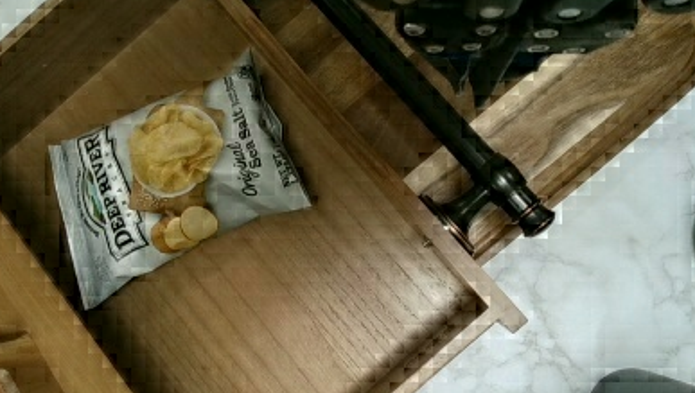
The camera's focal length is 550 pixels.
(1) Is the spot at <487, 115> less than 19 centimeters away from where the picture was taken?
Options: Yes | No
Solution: No
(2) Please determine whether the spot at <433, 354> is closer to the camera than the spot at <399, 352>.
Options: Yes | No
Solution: Yes
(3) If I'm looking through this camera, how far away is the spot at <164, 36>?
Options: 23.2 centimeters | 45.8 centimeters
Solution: 45.8 centimeters
